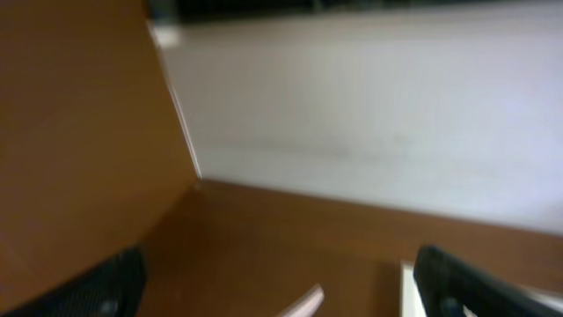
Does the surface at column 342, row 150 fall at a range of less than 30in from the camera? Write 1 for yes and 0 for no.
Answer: 1
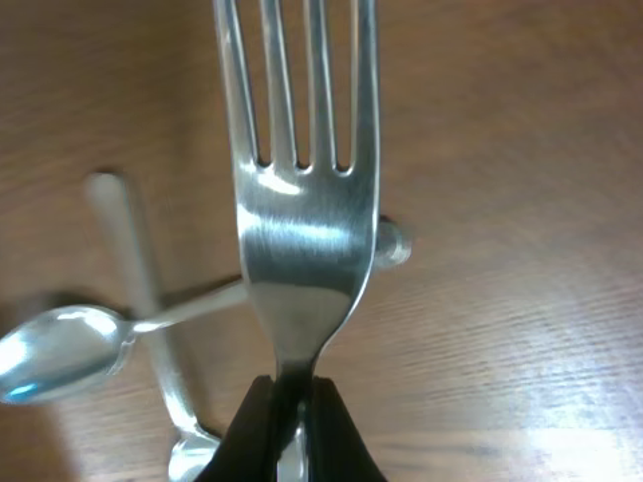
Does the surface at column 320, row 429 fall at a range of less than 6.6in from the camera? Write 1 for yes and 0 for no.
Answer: 1
